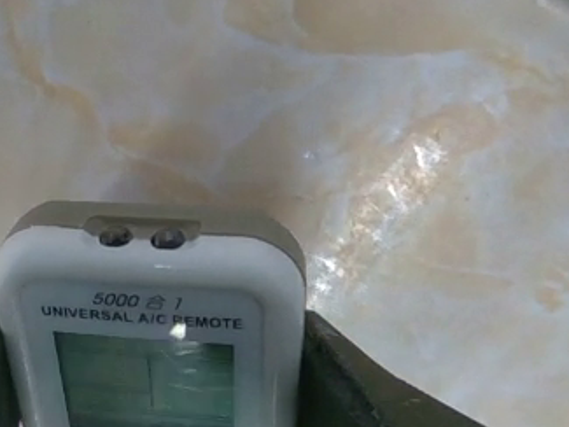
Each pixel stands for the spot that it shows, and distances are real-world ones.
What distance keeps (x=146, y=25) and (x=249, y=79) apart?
23 millimetres

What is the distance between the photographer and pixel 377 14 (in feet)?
0.49

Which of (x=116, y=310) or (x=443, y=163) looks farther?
(x=443, y=163)

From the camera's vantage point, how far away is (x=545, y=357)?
0.595 feet

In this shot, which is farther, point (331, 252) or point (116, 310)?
point (331, 252)

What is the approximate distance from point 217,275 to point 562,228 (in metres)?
0.09

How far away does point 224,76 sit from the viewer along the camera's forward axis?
14.8 centimetres

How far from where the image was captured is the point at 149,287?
11.4 cm

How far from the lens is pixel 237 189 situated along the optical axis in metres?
0.16

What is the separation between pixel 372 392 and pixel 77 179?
0.08m

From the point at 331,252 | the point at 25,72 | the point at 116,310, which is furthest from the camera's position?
the point at 331,252

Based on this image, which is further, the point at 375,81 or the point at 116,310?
the point at 375,81

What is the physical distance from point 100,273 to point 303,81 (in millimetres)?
60

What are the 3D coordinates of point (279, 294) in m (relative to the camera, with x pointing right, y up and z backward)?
(-0.001, -0.012, -0.116)

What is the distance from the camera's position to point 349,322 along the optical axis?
0.17 metres

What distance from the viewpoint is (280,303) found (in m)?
0.12

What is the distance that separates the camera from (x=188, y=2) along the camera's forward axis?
0.468ft

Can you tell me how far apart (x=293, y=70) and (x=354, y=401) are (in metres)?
0.07

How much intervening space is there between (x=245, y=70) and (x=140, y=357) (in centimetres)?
6.1

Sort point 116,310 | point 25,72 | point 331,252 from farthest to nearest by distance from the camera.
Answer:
point 331,252 > point 25,72 > point 116,310

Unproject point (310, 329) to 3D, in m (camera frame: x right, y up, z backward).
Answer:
(0.004, -0.020, -0.133)

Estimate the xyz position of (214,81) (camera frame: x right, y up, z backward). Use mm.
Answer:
(-14, 26, -148)

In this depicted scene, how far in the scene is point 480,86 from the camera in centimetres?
15.7
